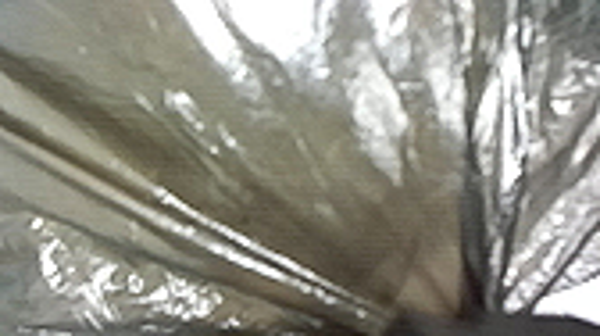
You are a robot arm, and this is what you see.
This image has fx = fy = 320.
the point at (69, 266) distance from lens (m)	0.161
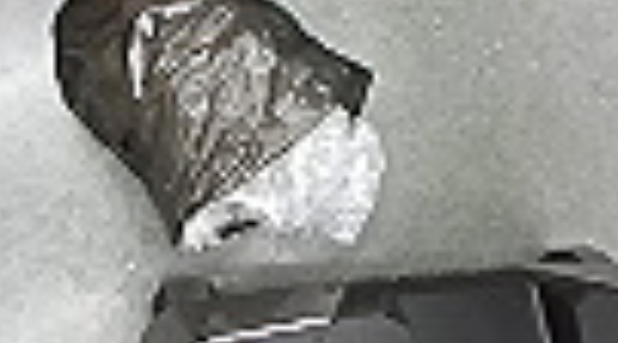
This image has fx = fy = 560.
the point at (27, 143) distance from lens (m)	0.710
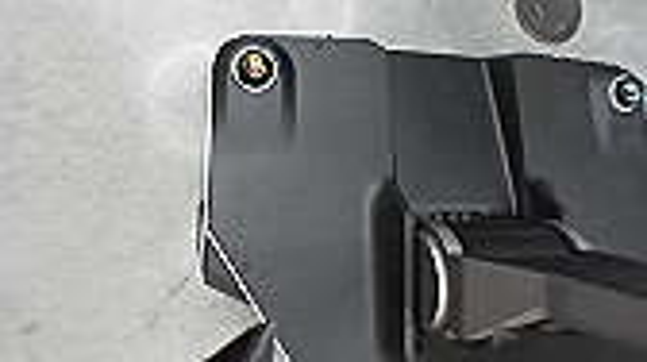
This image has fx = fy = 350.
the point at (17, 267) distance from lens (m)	0.638
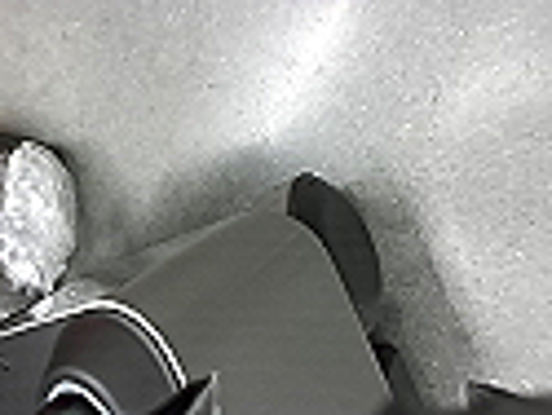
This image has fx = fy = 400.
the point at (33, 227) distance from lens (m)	0.551
